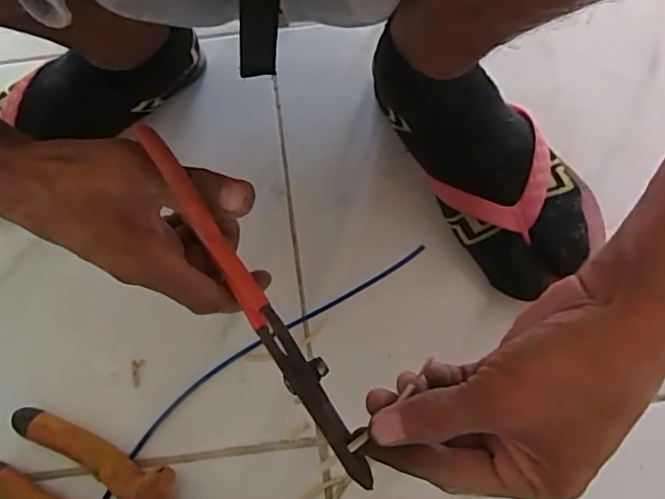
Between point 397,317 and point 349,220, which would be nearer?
point 397,317

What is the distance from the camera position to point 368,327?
404 millimetres

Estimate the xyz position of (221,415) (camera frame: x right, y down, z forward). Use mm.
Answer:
(-79, 117, 377)

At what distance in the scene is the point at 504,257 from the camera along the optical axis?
0.421 meters

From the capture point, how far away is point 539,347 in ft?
0.745

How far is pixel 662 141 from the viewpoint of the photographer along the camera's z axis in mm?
508

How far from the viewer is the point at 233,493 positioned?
0.347 metres

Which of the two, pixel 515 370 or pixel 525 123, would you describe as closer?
pixel 515 370

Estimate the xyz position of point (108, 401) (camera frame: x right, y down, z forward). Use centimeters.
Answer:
(-15.9, 10.8, 37.5)

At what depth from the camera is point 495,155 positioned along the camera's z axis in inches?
17.33

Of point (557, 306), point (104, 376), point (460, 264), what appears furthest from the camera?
point (460, 264)

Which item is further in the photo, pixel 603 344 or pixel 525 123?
pixel 525 123

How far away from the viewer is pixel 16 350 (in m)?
0.395

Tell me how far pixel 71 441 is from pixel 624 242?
1.103 ft

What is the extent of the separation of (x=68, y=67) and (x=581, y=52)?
0.442 meters

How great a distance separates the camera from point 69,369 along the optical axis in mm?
389

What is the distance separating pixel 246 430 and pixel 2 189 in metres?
0.217

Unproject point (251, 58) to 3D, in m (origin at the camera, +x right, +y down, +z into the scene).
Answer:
(-0.055, -0.125, 0.365)

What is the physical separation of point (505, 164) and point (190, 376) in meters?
0.287

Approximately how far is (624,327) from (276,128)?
349 mm

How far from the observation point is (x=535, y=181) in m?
0.417

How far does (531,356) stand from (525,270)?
0.656ft

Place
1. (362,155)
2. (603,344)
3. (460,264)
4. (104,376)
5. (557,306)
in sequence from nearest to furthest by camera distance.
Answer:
(603,344) → (557,306) → (104,376) → (460,264) → (362,155)
